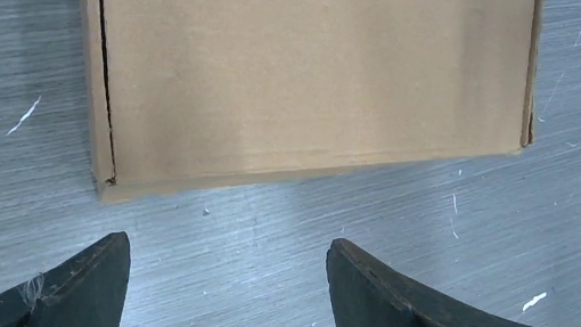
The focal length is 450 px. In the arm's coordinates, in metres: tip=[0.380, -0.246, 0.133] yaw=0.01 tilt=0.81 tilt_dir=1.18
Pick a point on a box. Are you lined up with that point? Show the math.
Box: at (264, 47)
Where the gripper would land, going straight down: (148, 188)
Error right in the image: about 0.041 m
Error up in the image: about 0.073 m
Image right, in the arm's axes = (cos(yaw), sin(yaw)) = (cos(0.01), sin(0.01)) = (1.000, 0.010)
Image up, in the arm's axes = (-sin(yaw), cos(yaw)) = (-0.010, 1.000)
Move = error right * image right + error up * image up = 0.041 * (1.000, 0.010) + 0.073 * (-0.010, 1.000) = (0.040, 0.073) m
Goal = tip + move = (0.380, -0.246) + (0.040, 0.073) = (0.420, -0.173) m
Distance to move = sqrt(0.040^2 + 0.073^2) = 0.083 m
Lined up (within 0.02 m)? 0.083 >= 0.02, so no
